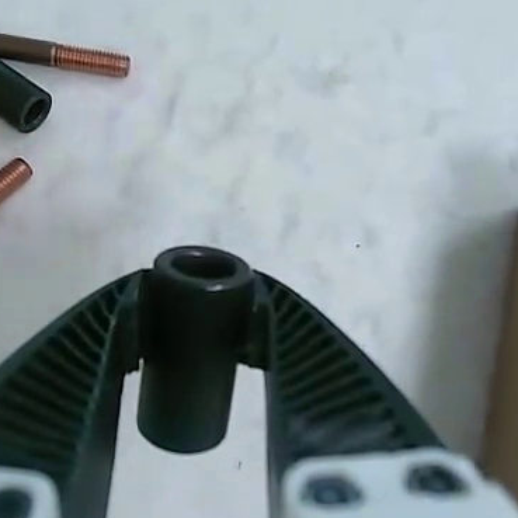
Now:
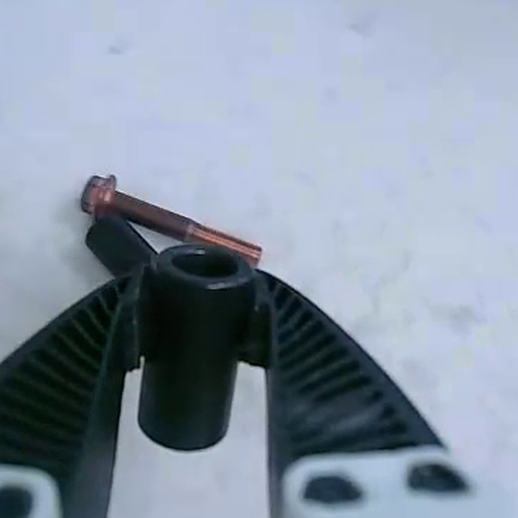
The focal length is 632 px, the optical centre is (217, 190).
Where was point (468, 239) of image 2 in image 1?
[333, 5]
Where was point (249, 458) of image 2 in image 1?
[143, 246]
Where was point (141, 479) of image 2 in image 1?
[48, 284]
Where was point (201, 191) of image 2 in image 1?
[61, 9]
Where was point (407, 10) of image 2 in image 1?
out of view
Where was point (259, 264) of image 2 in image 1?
[130, 72]
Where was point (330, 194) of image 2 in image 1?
out of view
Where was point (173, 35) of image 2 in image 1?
out of view
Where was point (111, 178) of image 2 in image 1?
out of view
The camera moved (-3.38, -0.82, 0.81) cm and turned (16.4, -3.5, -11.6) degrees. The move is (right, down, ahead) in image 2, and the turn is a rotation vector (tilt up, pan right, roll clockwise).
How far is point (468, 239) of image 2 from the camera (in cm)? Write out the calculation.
In image 1: (333, 5)
Lens distortion: small
Without the rotation = (333, 5) rotated by (-16.4, 3.5, 11.6) degrees = (385, 219)
Disparity in x = 385 - 468 = -83 px
Pixels from centre = 385 - 217 = 168 px
Depth = (focal length · move right - pixels from centre · move ahead) / disparity = (632 · (-3.38) - 168 · 0.81) / (-83) = (-2136.16 - 136.08) / (-83) = -2272.24 / (-83) = 27.4 cm
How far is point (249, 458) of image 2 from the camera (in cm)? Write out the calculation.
In image 1: (143, 246)
Lens distortion: small
Without the rotation = (143, 246) rotated by (-16.4, 3.5, 11.6) degrees = (149, 423)
Disparity in x = 149 - 249 = -100 px
Pixels from centre = 149 - 217 = -68 px
Depth = (focal length · move right - pixels from centre · move ahead) / disparity = (632 · (-3.38) - (-68) · 0.81) / (-100) = (-2136.16 - (-55.08)) / (-100) = -2081.08 / (-100) = 20.8 cm
